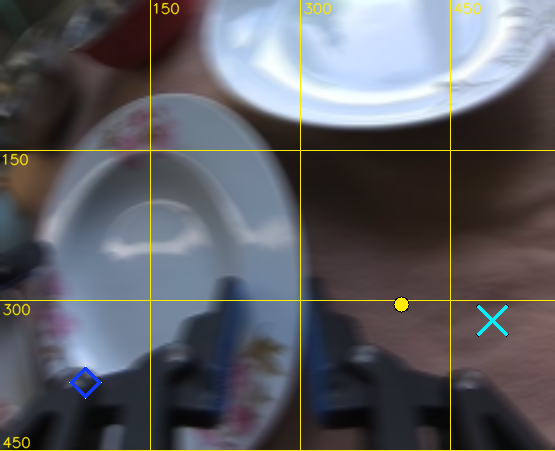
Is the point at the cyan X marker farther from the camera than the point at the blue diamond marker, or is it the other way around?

point at the cyan X marker

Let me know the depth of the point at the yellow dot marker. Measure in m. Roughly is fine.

0.12

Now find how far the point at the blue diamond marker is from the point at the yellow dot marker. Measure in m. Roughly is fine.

0.11

